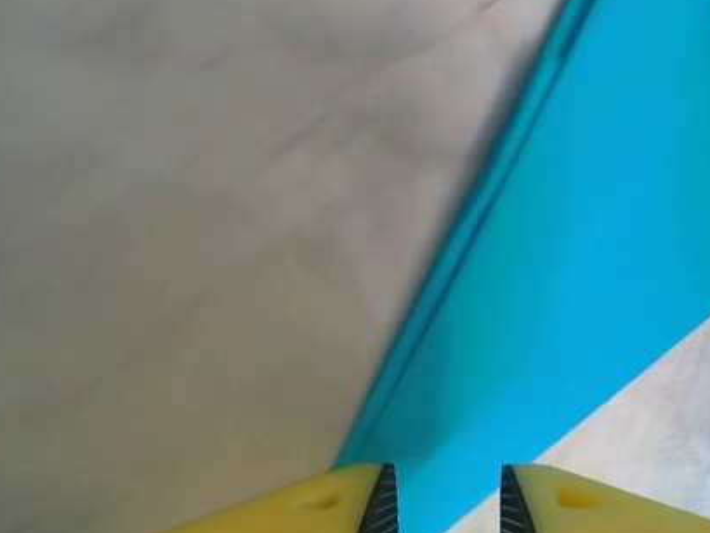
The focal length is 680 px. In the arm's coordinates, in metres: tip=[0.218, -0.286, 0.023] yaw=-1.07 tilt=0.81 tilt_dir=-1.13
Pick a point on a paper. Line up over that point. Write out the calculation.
Paper: at (624, 221)
Where the gripper would land: (407, 469)
Error right in the image ≈ 0.050 m
Error up in the image ≈ 0.022 m
Image right, in the arm's axes = (cos(yaw), sin(yaw)) = (cos(-1.07), sin(-1.07)) = (0.480, -0.877)
Image up, in the arm's axes = (-sin(yaw), cos(yaw)) = (0.877, 0.480)
Move = error right × image right + error up × image up = 0.050 × (0.480, -0.877) + 0.022 × (0.877, 0.480) = (0.043, -0.033) m
New position = tip + move = (0.218, -0.286) + (0.043, -0.033) = (0.261, -0.319) m
Distance to move = √(0.043² + (-0.033)²) = 0.054 m
Lined up to begin with (within 0.02 m)? 0.054 ≥ 0.02, so no
